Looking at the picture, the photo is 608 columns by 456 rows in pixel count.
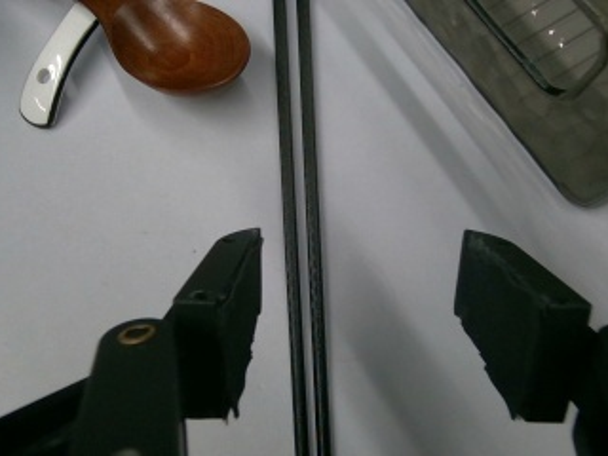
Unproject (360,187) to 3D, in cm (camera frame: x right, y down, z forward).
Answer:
(2.2, -1.6, 16.0)

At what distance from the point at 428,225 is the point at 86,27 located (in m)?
0.161

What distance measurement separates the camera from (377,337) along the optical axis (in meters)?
0.146

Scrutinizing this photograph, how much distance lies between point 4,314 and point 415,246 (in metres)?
0.161

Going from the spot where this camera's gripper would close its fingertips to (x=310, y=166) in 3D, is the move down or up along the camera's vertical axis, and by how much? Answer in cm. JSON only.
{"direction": "up", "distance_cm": 3.3}

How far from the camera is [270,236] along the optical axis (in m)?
0.159

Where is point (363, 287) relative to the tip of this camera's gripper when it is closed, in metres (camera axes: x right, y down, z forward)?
(0.009, 0.013, 0.039)

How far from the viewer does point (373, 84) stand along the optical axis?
16.9cm

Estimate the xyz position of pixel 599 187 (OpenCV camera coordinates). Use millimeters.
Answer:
(99, -14, 134)

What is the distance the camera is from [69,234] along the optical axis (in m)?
0.168

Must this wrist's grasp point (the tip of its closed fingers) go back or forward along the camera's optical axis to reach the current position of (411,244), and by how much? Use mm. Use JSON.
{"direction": "forward", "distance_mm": 40}

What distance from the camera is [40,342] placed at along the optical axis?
15.9 centimetres

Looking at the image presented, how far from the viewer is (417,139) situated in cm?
16.2

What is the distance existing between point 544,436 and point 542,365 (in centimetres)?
8.0

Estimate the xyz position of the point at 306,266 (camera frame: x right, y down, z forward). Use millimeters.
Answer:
(1, 15, 154)

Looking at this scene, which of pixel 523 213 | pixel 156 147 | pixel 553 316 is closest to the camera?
pixel 553 316

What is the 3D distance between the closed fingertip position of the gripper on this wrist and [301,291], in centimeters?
4.5

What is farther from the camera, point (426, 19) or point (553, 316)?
point (426, 19)

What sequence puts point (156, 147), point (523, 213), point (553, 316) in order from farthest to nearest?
point (156, 147) > point (523, 213) > point (553, 316)

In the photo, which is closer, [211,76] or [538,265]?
[538,265]

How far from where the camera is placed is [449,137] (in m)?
0.160

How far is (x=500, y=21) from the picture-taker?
0.432ft

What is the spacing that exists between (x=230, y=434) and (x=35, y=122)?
14.9cm

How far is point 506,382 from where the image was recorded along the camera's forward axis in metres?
0.078

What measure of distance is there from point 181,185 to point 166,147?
0.019 meters

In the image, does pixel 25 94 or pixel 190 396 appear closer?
pixel 190 396

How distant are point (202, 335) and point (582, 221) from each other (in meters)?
0.143
